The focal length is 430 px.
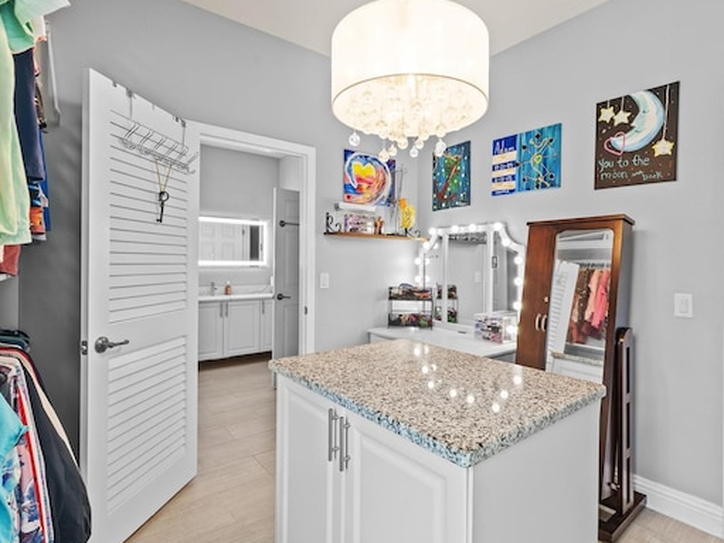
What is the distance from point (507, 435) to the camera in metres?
1.03

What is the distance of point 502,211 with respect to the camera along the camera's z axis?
3020 mm

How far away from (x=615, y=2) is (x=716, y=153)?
3.46 ft

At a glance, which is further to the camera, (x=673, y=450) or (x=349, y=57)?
(x=673, y=450)

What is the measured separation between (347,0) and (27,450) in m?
2.53

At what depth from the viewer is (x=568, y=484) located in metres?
1.27

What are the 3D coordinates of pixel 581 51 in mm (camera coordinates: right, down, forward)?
(1333, -1331, 2473)

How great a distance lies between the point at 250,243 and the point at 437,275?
3113 millimetres

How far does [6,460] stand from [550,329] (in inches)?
92.6

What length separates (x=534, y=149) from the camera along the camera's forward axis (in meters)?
2.76

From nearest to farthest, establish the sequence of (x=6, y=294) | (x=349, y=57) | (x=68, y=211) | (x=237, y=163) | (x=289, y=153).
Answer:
(x=349, y=57) < (x=6, y=294) < (x=68, y=211) < (x=289, y=153) < (x=237, y=163)

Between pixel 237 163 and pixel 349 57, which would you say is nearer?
pixel 349 57

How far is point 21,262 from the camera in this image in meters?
2.09

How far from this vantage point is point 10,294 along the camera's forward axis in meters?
1.82

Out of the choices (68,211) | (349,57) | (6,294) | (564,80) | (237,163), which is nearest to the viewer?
(349,57)

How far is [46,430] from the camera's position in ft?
4.55

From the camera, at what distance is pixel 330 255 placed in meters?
3.27

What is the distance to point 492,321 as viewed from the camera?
2.96m

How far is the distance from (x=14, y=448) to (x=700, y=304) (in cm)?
273

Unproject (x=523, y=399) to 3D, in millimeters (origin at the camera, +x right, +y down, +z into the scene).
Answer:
(493, 387, 1279)

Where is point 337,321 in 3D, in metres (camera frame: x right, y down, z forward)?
(-0.18, 0.38, 3.30)

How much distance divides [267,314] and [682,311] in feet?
14.6

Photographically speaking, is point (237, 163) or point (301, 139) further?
point (237, 163)
